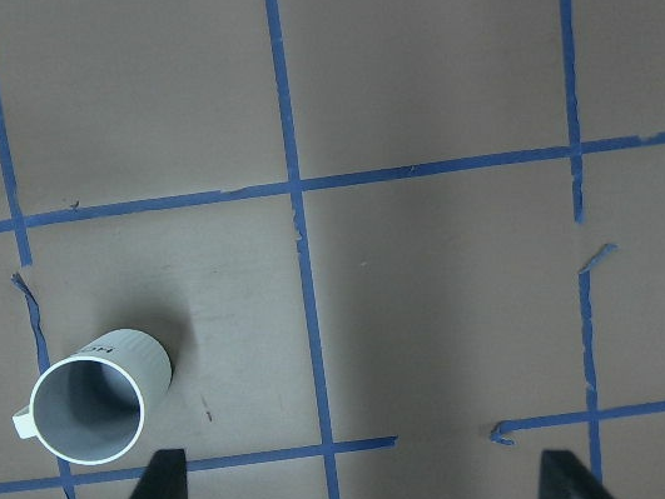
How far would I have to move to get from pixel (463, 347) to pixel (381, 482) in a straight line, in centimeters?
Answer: ~14.6 centimetres
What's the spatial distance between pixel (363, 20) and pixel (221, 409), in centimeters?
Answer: ~35.8 centimetres
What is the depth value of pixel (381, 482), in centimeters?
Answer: ~53.1 centimetres
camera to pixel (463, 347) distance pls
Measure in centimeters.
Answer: ~51.9 centimetres
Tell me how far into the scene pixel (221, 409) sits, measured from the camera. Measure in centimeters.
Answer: ~51.8 centimetres
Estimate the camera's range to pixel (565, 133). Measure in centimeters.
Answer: ~50.0 centimetres
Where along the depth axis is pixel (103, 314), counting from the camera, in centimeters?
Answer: ~50.5 centimetres
